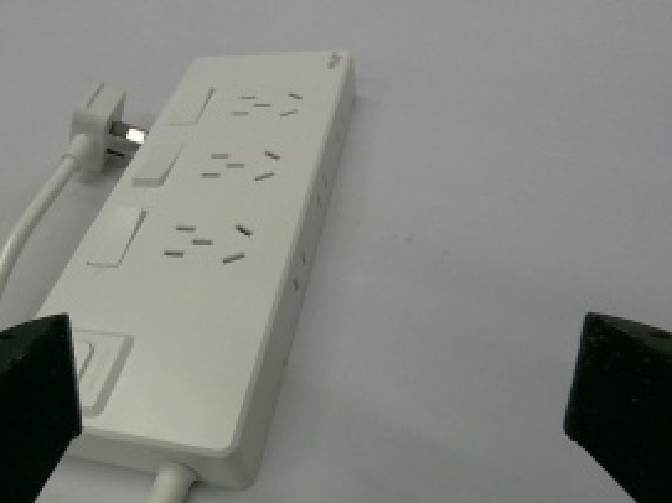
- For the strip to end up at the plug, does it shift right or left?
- left
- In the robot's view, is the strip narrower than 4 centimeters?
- no
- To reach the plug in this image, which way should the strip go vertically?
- up
